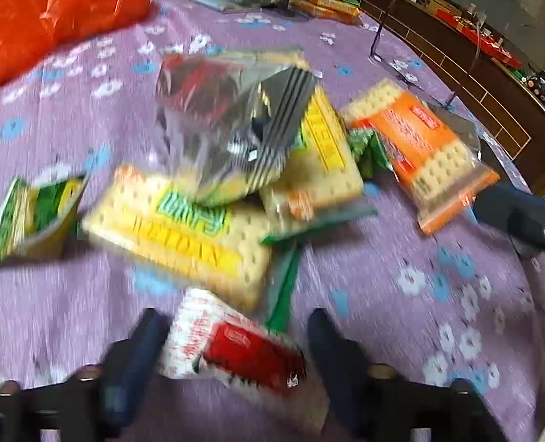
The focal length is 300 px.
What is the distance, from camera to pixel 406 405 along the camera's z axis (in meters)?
0.060

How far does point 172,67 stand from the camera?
0.122 m

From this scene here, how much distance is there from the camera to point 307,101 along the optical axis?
99mm

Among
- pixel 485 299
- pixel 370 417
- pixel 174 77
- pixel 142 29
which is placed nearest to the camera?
pixel 370 417

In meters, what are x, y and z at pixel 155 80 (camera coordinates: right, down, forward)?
(-0.095, -0.121, 0.216)

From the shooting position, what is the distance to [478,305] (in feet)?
0.561

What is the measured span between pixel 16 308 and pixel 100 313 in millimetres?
47

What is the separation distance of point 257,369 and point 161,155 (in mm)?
135

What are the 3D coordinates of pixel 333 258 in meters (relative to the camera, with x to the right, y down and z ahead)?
(0.034, 0.020, 0.160)

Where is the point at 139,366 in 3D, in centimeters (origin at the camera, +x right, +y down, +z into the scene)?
(-4.1, 4.6, 7.8)

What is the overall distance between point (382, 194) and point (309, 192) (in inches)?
3.94

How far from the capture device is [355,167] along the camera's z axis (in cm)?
13.6

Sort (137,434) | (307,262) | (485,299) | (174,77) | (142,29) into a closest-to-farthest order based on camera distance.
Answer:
(137,434) → (174,77) → (307,262) → (485,299) → (142,29)

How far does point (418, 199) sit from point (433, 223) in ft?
0.066

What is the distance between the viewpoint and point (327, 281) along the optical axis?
151 millimetres

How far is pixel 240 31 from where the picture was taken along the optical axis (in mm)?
313

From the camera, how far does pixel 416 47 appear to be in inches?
35.33

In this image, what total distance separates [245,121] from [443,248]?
0.556ft

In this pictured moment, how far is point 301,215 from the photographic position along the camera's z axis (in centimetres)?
12.2

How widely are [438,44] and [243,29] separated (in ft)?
2.941

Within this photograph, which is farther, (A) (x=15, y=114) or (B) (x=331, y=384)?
(A) (x=15, y=114)

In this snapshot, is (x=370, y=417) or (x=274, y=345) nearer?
(x=370, y=417)

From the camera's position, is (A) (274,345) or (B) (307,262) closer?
(A) (274,345)
